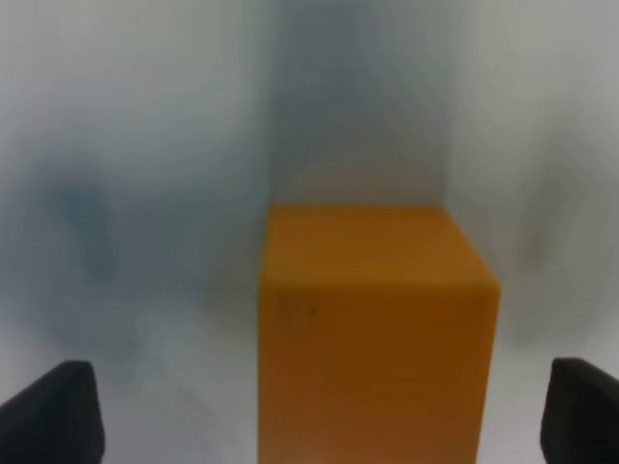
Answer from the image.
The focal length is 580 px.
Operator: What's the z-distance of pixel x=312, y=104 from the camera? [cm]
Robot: 13.7
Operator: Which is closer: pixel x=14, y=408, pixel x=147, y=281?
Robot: pixel x=14, y=408
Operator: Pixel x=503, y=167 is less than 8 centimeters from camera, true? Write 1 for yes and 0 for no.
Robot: 0
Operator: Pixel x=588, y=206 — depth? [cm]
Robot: 14.7
